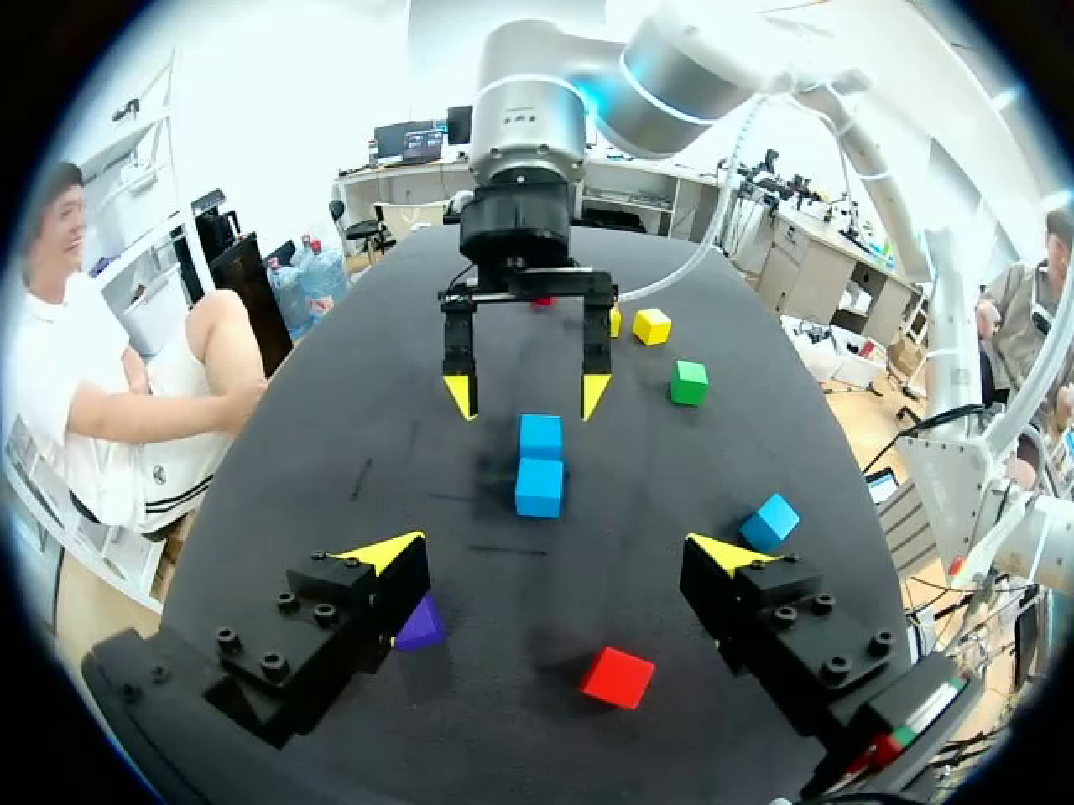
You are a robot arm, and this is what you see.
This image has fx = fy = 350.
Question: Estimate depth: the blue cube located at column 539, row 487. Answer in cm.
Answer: 22.9 centimeters

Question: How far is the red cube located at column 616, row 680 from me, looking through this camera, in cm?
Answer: 14.5 centimeters

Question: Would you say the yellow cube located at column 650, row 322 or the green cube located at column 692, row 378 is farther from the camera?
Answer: the yellow cube

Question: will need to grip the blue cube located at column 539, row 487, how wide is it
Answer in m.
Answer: 0.030 meters

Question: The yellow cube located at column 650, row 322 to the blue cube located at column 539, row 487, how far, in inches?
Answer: 9.4 inches

